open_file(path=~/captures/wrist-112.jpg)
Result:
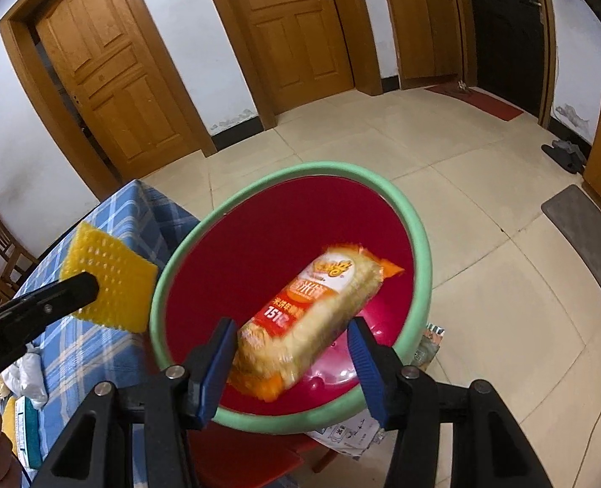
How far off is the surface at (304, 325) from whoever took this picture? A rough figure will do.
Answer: From the lens, the surface at (304, 325) is about 10 centimetres away.
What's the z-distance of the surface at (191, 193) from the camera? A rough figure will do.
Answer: The distance from the camera to the surface at (191, 193) is 139 centimetres.
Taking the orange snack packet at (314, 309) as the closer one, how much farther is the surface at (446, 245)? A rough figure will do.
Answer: Depth-wise, the surface at (446, 245) exceeds the orange snack packet at (314, 309) by 66 centimetres.
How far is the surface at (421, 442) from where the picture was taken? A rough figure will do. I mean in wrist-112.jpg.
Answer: The distance from the camera to the surface at (421, 442) comes out to 4 centimetres.
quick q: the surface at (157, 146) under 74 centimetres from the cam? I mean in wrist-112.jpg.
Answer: No
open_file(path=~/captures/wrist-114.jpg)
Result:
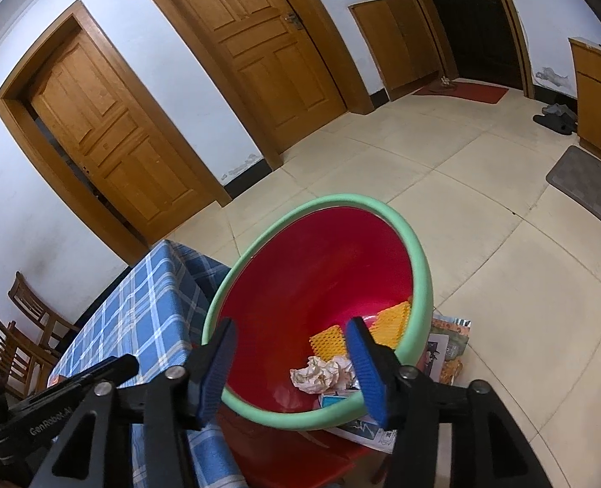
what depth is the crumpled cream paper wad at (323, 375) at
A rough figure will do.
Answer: The crumpled cream paper wad at (323, 375) appears at a camera distance of 33 centimetres.
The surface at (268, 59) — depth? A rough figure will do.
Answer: The surface at (268, 59) is at a depth of 159 centimetres.
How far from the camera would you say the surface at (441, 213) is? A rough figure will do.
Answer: The surface at (441, 213) is at a depth of 89 centimetres.
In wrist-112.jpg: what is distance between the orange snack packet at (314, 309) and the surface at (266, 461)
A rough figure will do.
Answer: The orange snack packet at (314, 309) and the surface at (266, 461) sit about 23 centimetres from each other.
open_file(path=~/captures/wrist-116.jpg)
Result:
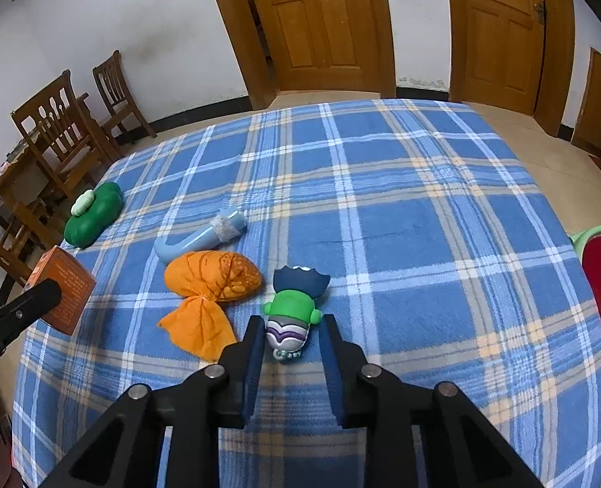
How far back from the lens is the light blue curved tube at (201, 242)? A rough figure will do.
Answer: Looking through the camera, the light blue curved tube at (201, 242) is about 16 centimetres away.
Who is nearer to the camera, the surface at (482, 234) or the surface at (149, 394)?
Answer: Depth-wise, of the surface at (482, 234) and the surface at (149, 394), the nearer is the surface at (149, 394).
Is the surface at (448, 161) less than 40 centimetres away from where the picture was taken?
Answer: Yes
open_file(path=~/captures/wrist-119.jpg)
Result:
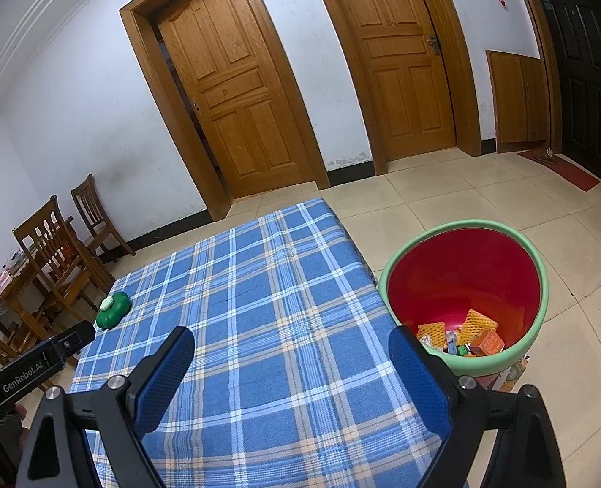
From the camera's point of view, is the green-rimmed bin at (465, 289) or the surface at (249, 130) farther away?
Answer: Seen from the camera, of the surface at (249, 130) and the green-rimmed bin at (465, 289) the further one is the surface at (249, 130).
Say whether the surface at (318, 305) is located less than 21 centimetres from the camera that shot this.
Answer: No
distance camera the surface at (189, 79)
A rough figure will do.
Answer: The surface at (189, 79) has a depth from the camera of 167 centimetres.
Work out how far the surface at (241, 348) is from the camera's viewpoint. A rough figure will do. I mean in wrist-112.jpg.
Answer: The z-distance from the camera to the surface at (241, 348) is 11 centimetres.
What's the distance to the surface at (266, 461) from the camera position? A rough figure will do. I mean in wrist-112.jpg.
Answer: Seen from the camera, the surface at (266, 461) lies at a depth of 21 centimetres.
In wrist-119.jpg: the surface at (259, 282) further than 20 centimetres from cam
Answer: Yes
